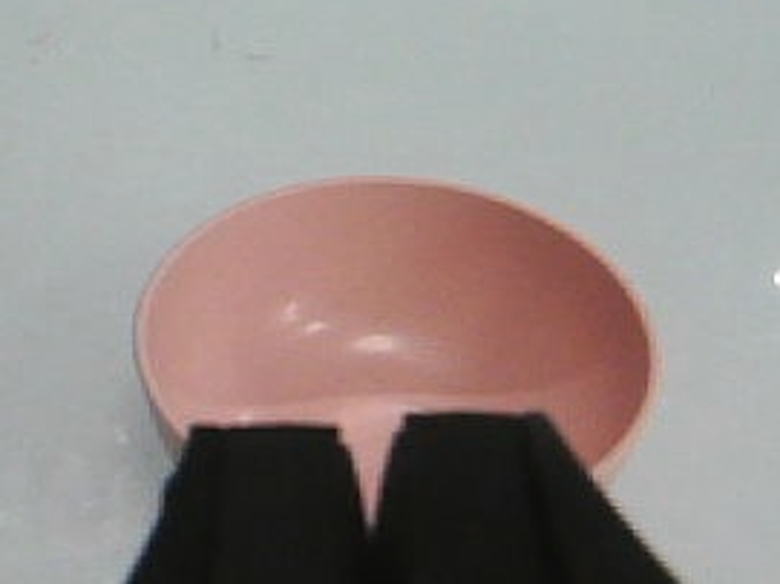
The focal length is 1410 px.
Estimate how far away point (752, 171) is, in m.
0.539
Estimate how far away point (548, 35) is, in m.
0.622
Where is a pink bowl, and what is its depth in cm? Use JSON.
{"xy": [366, 303], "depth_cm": 41.4}
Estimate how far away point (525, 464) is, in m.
0.105
